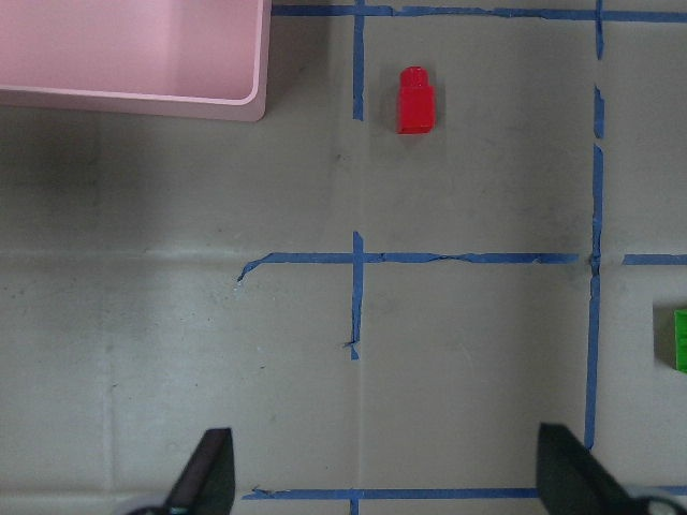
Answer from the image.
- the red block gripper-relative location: Right by 5.2 centimeters; up by 17.4 centimeters; forward by 32.0 centimeters.
